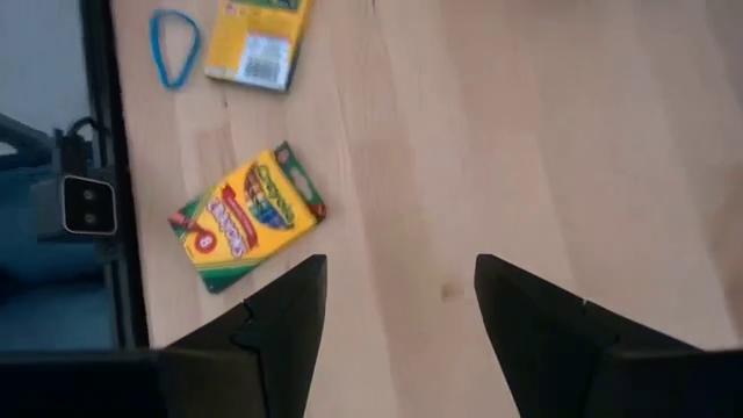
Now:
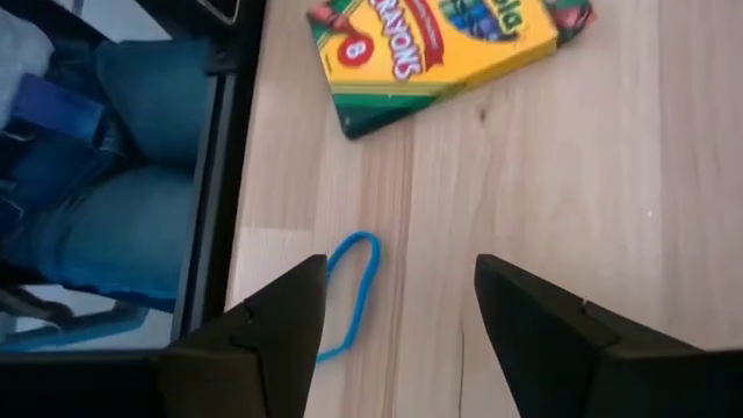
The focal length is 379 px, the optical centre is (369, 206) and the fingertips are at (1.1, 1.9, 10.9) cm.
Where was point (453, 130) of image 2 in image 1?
[273, 278]
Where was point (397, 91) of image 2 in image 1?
[236, 264]
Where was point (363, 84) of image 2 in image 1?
[215, 262]
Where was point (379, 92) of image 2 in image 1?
[225, 266]
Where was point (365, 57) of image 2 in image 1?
[212, 245]
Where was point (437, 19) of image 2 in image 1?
[249, 218]
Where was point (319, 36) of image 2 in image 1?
[180, 234]
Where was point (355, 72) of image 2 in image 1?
[208, 255]
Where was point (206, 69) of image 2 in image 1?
[99, 260]
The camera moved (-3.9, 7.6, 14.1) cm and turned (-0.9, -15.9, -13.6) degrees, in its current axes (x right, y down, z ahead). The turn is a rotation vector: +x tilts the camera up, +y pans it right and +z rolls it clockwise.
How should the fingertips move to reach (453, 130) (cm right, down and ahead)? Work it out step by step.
Match in image 1: (273, 278)
Lens distortion: small
With the camera's turn undone = (273, 278) rotated by (0.9, 15.9, 13.6) degrees = (366, 258)
Parallax in y = 258 - 130 = 128 px
Pixels from centre = 258 - 206 = 52 px
Depth = (focal length * move down - pixels from centre * move ahead) / parallax = (379 * 7.6 - 52 * 14.1) / 128 = (2880.4 - 733.2) / 128 = 2147.2 / 128 = 16.8 cm
Right of the camera = (x - centre x) * depth / focal length = (453 - 369) * 16.8 / 379 = 3.7 cm
Down from the camera = (y - centre y) * depth / focal length = (130 - 206) * 16.8 / 379 = -3.4 cm
From the fingertips = (right, down, depth) - fingertips = (3.7, -3.4, 16.8) - (1.1, 1.9, 10.9) = (2.6, -5.3, 5.9) cm
If I closed now, would that point be between the fingertips? no
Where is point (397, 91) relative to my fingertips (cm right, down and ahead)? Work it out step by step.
Match in image 1: (236, 264)
Lens distortion: small
With the camera's turn undone = (236, 264) rotated by (0.9, 15.9, 13.6) degrees = (337, 236)
Parallax in y = 236 - 91 = 145 px
Pixels from centre = 236 - 206 = 30 px
Depth = (focal length * move down - pixels from centre * move ahead) / parallax = (379 * 7.6 - 30 * 14.1) / 145 = (2880.4 - 423) / 145 = 2457.4 / 145 = 16.9 cm
Right of the camera = (x - centre x) * depth / focal length = (397 - 369) * 16.9 / 379 = 1.2 cm
Down from the camera = (y - centre y) * depth / focal length = (91 - 206) * 16.9 / 379 = -5.1 cm
From the fingertips = (right, down, depth) - fingertips = (1.2, -5.1, 16.9) - (1.1, 1.9, 10.9) = (0.1, -7.0, 6.0) cm
If I closed now, would that point be between the fingertips? no
